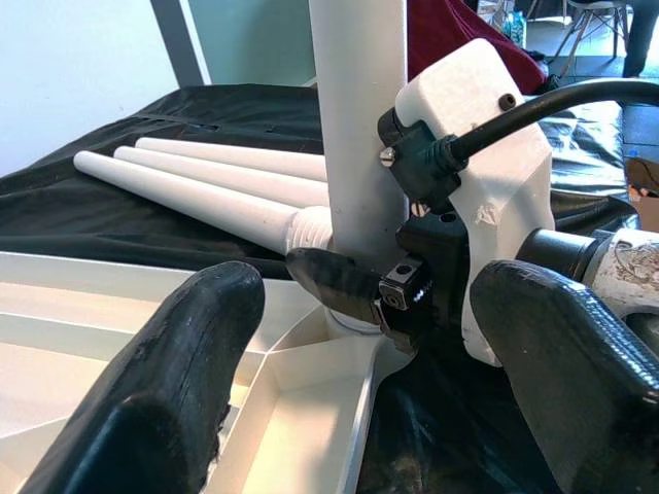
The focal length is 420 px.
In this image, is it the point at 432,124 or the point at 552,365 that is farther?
the point at 432,124

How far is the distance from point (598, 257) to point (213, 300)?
134mm

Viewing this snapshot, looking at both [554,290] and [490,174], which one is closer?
[554,290]

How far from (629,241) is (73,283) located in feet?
1.086

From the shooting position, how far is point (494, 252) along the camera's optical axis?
14.8 cm

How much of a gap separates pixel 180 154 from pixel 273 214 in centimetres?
21.4

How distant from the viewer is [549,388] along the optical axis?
0.074 metres

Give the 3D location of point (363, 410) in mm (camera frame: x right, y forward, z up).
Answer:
(13, 183, -72)

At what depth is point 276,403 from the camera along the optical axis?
0.679 ft

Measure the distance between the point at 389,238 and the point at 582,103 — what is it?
0.101 meters

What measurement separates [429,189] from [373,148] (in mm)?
35

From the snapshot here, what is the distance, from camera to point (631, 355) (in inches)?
2.42

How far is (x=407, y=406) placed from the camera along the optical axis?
0.206m

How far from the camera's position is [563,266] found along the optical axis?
0.482ft

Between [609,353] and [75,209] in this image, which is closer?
[609,353]

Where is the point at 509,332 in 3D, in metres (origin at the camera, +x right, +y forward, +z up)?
(0.037, 0.088, -0.018)

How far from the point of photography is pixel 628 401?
58mm

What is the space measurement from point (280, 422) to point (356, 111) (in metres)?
0.147

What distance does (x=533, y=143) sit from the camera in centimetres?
14.7

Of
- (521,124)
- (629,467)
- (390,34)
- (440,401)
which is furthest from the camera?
(440,401)

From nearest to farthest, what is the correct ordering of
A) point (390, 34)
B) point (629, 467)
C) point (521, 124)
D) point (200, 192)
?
1. point (629, 467)
2. point (521, 124)
3. point (390, 34)
4. point (200, 192)

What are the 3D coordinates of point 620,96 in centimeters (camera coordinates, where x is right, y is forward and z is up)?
(7.9, 11.4, 4.2)

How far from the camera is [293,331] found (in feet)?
0.706
